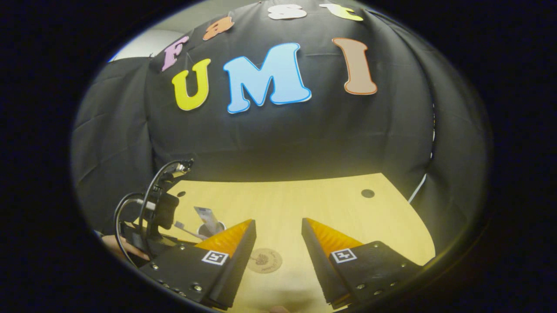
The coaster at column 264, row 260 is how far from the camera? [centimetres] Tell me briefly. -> Close to 26.5 cm.
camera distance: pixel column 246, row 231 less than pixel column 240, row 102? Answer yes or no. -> yes
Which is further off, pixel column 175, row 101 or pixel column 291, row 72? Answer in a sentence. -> I think pixel column 175, row 101.
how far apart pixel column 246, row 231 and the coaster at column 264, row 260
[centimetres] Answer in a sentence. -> My estimate is 25.5 cm.
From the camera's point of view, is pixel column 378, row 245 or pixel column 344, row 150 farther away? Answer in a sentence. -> Pixel column 344, row 150 is farther.
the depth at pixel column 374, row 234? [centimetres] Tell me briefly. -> Approximately 26.9 cm.
